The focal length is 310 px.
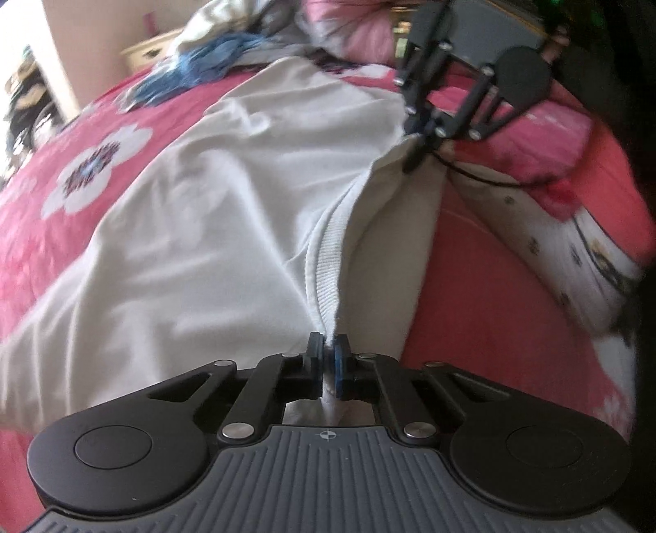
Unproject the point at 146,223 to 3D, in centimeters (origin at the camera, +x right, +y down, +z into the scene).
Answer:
(-16.4, -3.7, 23.2)

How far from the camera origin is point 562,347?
0.170m

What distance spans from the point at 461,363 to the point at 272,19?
707 millimetres

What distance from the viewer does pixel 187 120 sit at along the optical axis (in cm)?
39.2

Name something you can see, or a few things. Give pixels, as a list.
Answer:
- bed (49, 197)

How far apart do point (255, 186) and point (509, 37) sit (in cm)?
23.7

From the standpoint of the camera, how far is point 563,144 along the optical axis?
0.937 ft

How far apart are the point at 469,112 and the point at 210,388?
0.240 metres

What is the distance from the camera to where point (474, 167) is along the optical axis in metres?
0.271

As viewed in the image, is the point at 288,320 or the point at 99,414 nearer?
the point at 99,414

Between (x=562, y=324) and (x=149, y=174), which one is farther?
(x=149, y=174)

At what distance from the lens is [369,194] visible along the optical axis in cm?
20.0

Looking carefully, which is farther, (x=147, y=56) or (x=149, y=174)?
(x=147, y=56)

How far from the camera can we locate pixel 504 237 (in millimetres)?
240

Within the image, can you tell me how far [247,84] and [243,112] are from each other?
0.247ft

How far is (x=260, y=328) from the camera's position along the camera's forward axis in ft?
0.548

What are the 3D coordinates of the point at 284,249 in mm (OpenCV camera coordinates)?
(-30, -10, 197)

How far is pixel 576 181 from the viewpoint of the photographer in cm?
17.8
